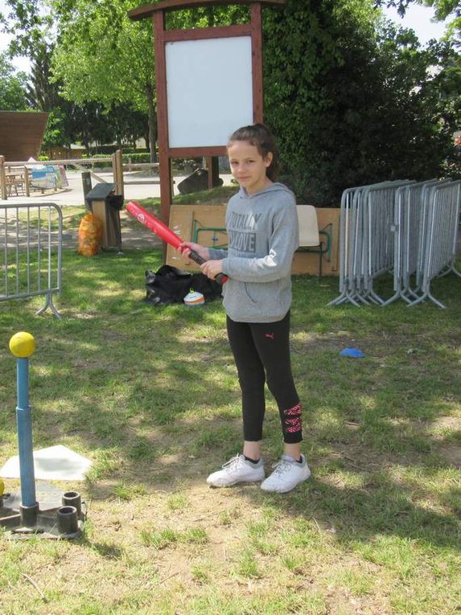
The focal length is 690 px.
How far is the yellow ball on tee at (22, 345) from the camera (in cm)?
289.3
